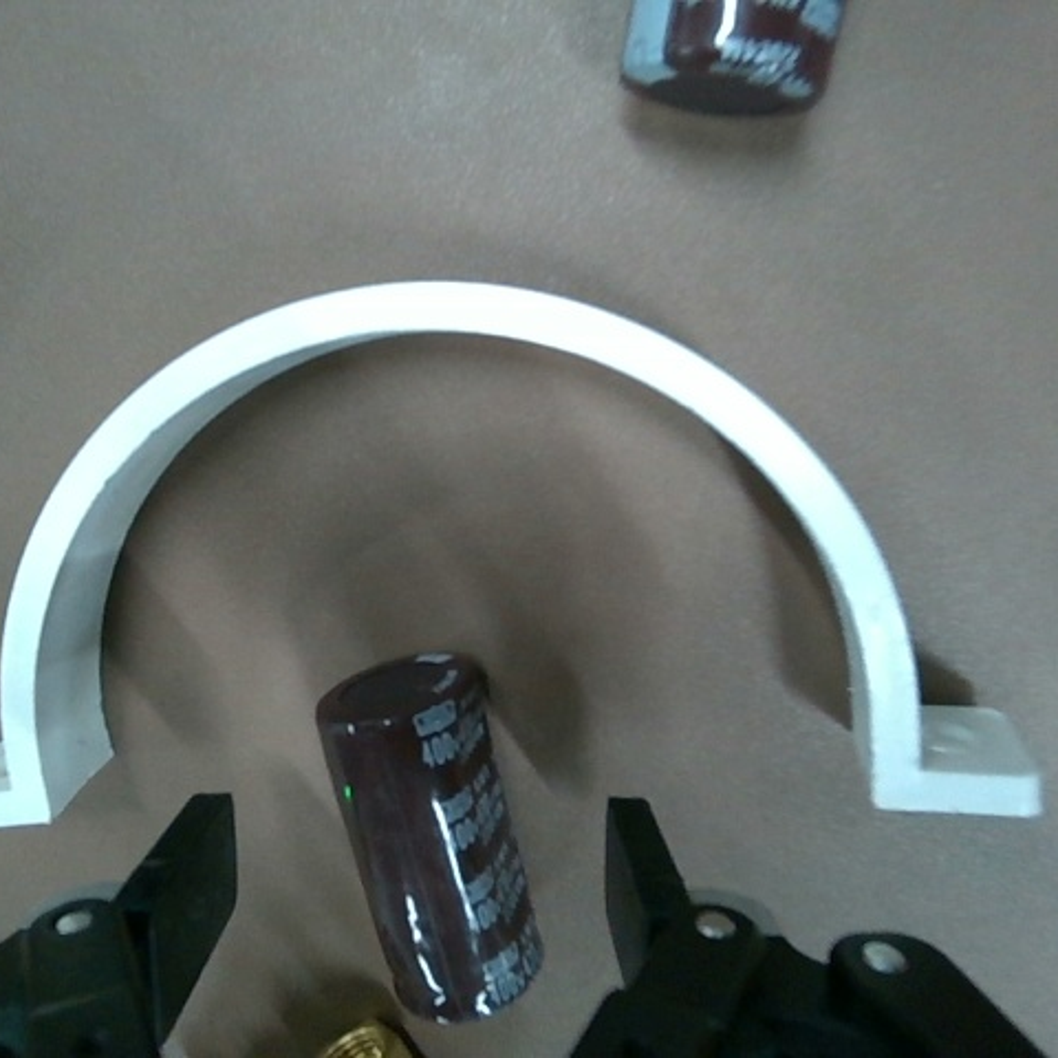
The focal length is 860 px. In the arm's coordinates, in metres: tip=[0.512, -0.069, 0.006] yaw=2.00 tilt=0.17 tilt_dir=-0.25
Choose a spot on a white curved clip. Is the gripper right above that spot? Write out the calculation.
White curved clip: pixel (937, 759)
Where the gripper would land: (418, 861)
Error right in the picture ≈ 0.089 m
Error up in the picture ≈ 0.029 m
Picture right, in the arm's axes = (cos(yaw), sin(yaw)) = (cos(2.00), sin(2.00)) = (-0.416, 0.909)
Picture up, in the arm's axes = (-sin(yaw), cos(yaw)) = (-0.909, -0.416)
Move = error right · picture right + error up · picture up = 0.089 · (-0.416, 0.909) + 0.029 · (-0.909, -0.416) = (-0.063, 0.069) m
Goal = tip + move = (0.512, -0.069) + (-0.063, 0.069) = (0.449, 0.000) m
Length of the move = √((-0.063)² + 0.069²) = 0.093 m
Lined up (within 0.02 m)? 0.093 ≥ 0.02, so no
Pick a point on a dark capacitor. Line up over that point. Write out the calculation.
Dark capacitor: pixel (404, 728)
Where the gripper would land: (418, 861)
Error right in the picture ≈ 0.001 m
Error up in the picture ≈ 0.033 m
Picture right, in the arm's axes = (cos(yaw), sin(yaw)) = (cos(2.00), sin(2.00)) = (-0.416, 0.909)
Picture up, in the arm's axes = (-sin(yaw), cos(yaw)) = (-0.909, -0.416)
Move = error right · picture right + error up · picture up = 0.001 · (-0.416, 0.909) + 0.033 · (-0.909, -0.416) = (-0.030, -0.013) m
Goal = tip + move = (0.512, -0.069) + (-0.030, -0.013) = (0.482, -0.082) m
Length of the move = √((-0.030)² + (-0.013)²) = 0.033 m
Lined up before moving (within 0.02 m)? 0.033 ≥ 0.02, so no
